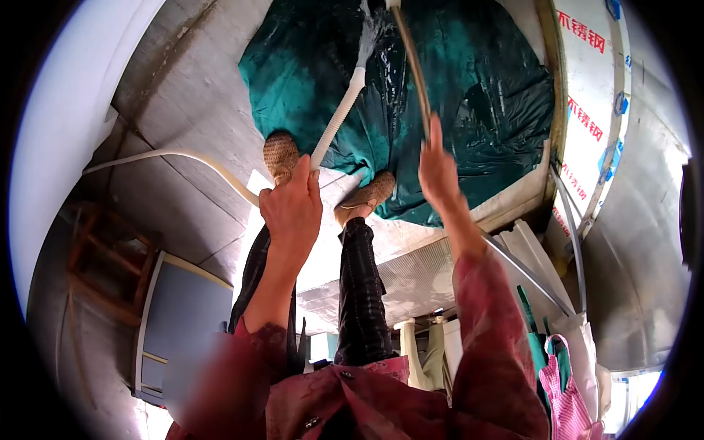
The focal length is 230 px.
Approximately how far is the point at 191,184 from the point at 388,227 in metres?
0.70

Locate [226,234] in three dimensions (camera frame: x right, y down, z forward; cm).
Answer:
(-48.2, 7.2, 75.6)

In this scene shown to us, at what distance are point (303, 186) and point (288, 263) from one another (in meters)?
0.09

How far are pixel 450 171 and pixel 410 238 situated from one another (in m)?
0.58

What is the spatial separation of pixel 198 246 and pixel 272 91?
707 mm

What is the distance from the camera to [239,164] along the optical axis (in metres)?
0.58

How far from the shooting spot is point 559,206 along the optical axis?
69.8cm

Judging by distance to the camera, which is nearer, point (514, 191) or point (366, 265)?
point (366, 265)

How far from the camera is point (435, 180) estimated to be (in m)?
0.34

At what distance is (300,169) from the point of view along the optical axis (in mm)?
281

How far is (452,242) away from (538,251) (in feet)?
2.61

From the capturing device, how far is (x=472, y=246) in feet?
0.89

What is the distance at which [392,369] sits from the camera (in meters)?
0.36

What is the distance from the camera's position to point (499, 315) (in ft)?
0.57

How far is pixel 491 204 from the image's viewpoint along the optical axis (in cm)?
80.5

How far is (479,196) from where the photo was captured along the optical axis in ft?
2.54

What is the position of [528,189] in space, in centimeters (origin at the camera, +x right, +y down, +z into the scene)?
(75.7, -11.3, 75.6)

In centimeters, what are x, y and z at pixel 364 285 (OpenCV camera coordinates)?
(2.5, 16.0, 50.1)

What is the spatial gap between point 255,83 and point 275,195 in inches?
11.96
